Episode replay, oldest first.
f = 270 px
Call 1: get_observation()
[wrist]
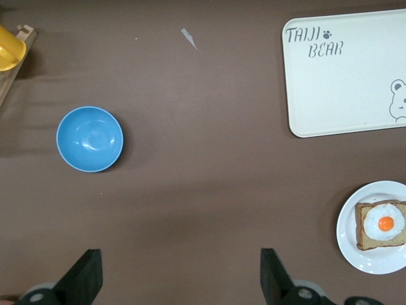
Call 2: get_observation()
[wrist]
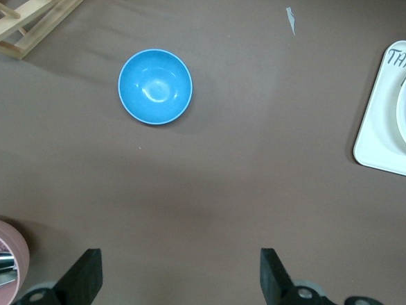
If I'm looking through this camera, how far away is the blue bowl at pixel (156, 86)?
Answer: 52.1cm
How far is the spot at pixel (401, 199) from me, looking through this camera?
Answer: 60.3cm
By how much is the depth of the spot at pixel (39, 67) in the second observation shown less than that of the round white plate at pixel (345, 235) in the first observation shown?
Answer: 11.4cm
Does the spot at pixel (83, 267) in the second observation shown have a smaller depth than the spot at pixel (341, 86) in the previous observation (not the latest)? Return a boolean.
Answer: true
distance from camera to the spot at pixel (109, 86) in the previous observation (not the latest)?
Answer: 58.4cm
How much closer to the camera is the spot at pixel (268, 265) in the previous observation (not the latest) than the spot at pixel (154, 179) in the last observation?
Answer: 43.1cm
